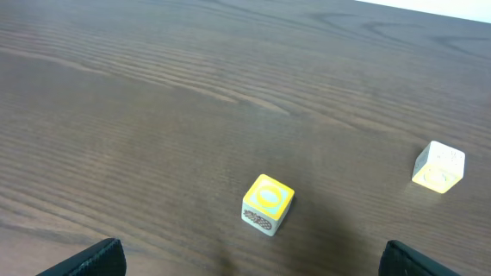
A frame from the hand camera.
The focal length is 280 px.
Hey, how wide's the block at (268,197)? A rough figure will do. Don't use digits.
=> three centimetres
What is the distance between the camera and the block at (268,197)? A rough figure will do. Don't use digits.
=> twenty-one centimetres
